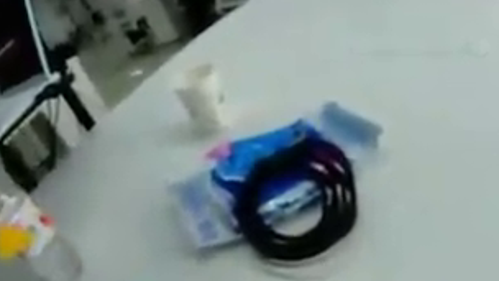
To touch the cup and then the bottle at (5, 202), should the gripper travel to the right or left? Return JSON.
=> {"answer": "left"}
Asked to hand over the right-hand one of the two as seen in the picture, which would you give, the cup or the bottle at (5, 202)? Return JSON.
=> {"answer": "the cup"}
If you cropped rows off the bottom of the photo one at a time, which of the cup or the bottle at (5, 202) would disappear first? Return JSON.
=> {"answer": "the bottle"}
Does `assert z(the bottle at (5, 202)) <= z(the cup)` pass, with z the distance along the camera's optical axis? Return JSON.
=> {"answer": "yes"}
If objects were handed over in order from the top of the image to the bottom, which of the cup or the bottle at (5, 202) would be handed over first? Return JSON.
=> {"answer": "the cup"}
